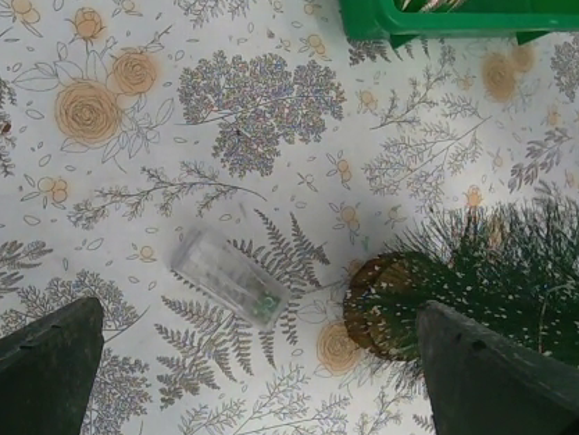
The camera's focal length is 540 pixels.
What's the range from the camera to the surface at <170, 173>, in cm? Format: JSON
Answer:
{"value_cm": 35.1}
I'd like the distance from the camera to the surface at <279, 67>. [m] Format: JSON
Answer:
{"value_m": 0.398}
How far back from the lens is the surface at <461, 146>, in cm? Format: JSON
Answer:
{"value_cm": 47.8}
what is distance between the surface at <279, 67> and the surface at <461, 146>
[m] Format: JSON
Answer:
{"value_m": 0.181}
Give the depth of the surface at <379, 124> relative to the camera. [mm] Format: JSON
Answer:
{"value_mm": 437}
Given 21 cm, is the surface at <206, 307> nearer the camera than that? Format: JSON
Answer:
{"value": false}
